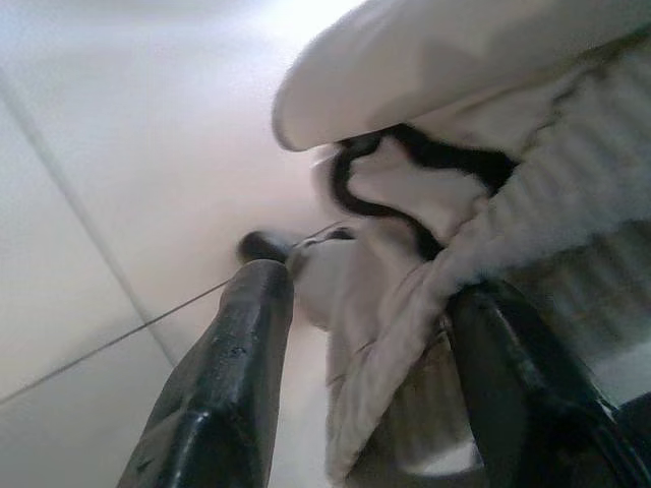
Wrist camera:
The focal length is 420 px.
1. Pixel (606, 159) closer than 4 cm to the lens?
Nope
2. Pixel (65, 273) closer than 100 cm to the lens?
Yep
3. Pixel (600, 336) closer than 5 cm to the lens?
Nope
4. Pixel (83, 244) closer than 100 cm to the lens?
Yep
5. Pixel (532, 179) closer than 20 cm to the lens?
Yep
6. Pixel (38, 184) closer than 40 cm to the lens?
Nope
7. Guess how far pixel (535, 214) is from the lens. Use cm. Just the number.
7.6
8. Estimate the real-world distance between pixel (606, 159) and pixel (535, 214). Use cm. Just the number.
1.5
